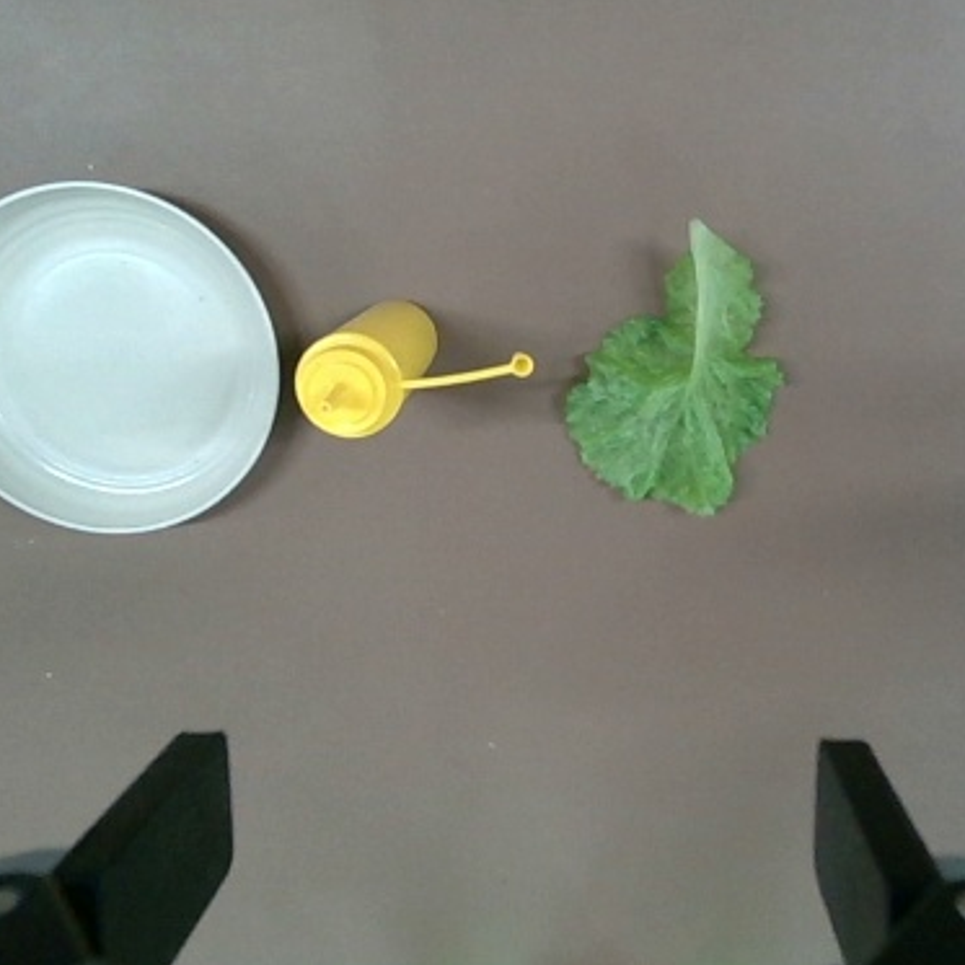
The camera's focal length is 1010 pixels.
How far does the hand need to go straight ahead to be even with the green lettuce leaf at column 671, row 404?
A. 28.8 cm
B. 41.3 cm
B.
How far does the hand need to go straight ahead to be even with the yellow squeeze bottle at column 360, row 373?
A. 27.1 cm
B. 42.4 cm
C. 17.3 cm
A.
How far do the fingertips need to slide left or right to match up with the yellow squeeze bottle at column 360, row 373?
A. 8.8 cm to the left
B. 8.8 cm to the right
A.
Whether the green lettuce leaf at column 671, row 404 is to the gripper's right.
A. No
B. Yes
B.
